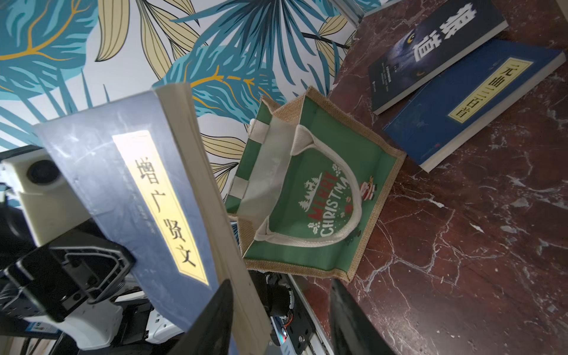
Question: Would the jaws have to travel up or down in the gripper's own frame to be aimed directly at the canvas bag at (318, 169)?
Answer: down

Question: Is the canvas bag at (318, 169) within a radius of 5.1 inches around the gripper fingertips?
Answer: no

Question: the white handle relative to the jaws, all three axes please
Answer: right 1.3 inches; up 0.3 inches; forward 7.6 inches

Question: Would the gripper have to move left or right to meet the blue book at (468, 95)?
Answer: right

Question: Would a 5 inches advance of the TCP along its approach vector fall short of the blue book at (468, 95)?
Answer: yes

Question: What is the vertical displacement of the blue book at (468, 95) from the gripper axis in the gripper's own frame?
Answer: up 2.1 inches

